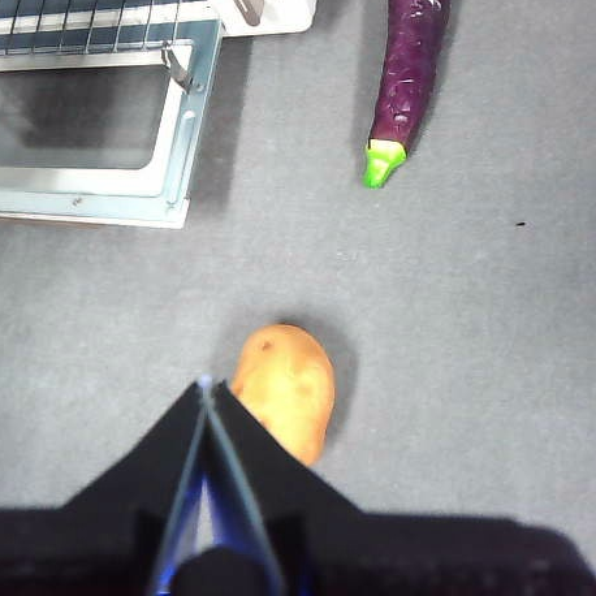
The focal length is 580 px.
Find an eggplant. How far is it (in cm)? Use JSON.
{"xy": [407, 69], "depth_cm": 38.9}
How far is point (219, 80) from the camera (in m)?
0.476
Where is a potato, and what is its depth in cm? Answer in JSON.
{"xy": [286, 388], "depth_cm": 34.5}
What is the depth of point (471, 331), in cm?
37.3
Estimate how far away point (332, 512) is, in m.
0.077
